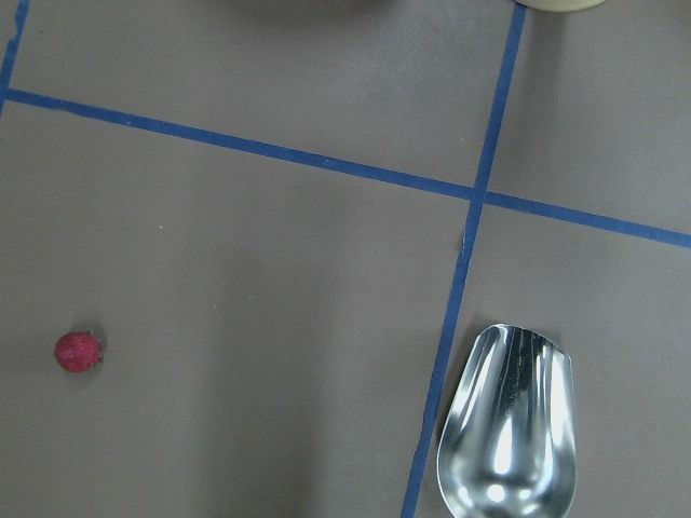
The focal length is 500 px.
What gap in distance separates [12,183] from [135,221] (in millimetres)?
108

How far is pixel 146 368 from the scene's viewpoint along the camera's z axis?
39.8cm

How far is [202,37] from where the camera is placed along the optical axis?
408 millimetres

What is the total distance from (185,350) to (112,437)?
0.090 meters

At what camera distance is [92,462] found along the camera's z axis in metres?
0.396

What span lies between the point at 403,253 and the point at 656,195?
204mm

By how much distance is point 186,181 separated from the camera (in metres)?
0.403

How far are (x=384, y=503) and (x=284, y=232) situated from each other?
226mm

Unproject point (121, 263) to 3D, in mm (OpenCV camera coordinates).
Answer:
(-181, 5, 402)

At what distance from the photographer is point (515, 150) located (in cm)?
39.7

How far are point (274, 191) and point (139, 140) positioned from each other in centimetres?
11.8

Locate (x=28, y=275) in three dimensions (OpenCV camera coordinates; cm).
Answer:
(-25.8, 1.5, 40.4)

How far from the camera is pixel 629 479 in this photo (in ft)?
1.256

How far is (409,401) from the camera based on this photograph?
391mm

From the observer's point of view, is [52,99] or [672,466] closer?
[672,466]

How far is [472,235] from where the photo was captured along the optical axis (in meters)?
0.395

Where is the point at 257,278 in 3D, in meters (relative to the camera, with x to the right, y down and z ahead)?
(-0.071, 0.017, 0.398)

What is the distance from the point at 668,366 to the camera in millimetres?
386

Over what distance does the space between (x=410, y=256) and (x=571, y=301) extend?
130 mm
